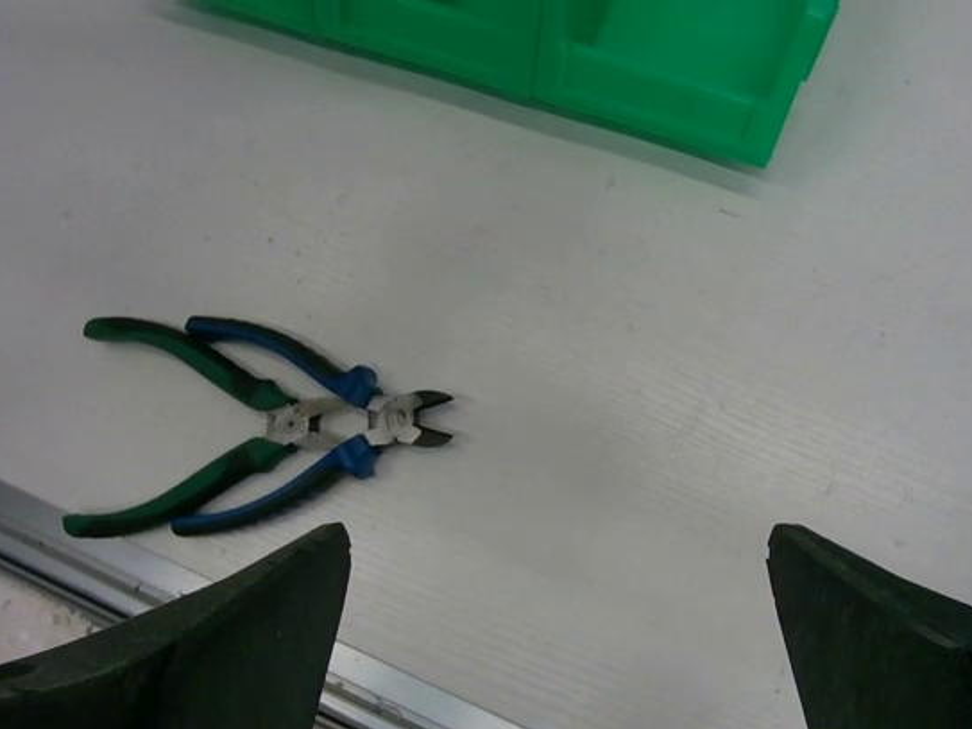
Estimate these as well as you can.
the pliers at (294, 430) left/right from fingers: left: 5.1 inches
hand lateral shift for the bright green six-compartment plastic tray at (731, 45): right: 3.6 inches
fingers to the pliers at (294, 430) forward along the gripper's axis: 6.0 inches
